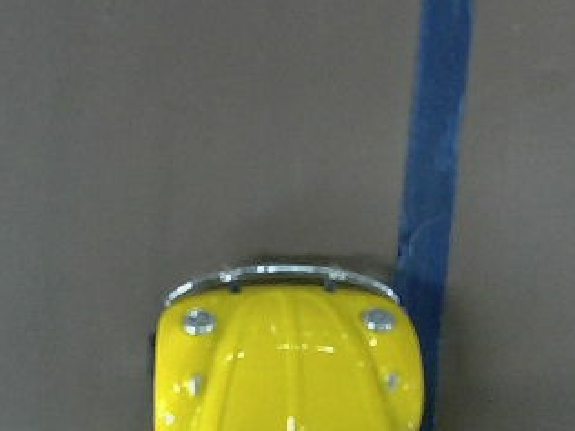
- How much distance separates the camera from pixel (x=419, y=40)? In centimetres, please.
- ~16.2cm.
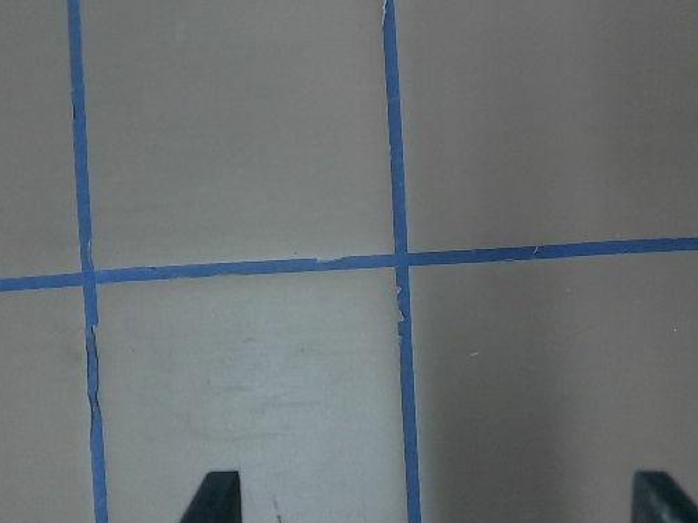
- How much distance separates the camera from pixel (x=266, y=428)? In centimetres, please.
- ~49.6cm.
